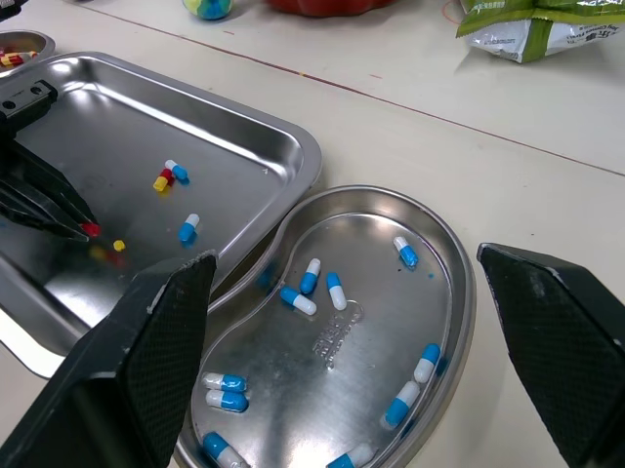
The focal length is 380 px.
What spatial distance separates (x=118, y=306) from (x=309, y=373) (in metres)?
0.134

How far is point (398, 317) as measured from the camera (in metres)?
0.201

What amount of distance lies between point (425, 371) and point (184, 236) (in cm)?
16.0

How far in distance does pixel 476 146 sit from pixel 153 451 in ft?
0.921

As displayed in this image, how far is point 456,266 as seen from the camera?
0.201m

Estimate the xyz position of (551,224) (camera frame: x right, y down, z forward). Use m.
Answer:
(0.146, -0.006, 0.231)

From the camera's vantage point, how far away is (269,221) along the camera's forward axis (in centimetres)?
22.3

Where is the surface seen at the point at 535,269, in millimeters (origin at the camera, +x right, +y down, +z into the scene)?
(45, 7, 77)

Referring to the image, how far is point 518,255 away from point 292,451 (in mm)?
131

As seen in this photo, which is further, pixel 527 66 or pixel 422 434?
pixel 527 66

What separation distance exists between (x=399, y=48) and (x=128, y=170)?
281mm

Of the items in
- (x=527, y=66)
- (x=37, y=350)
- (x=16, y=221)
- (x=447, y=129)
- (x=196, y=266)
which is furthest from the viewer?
(x=527, y=66)

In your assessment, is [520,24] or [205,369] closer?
[205,369]

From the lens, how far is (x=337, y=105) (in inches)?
12.61

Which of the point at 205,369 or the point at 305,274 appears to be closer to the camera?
the point at 205,369

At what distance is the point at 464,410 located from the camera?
168 millimetres

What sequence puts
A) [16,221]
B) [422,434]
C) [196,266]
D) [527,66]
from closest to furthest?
[196,266]
[422,434]
[16,221]
[527,66]

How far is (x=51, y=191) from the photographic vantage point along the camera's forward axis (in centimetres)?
22.8

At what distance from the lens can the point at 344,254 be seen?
22.6 cm

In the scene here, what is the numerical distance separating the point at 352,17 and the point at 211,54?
0.166m

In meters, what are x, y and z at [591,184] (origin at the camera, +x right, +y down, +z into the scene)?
(0.186, -0.033, 0.251)

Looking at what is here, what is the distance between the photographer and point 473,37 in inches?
13.05

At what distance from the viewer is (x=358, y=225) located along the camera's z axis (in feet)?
0.769
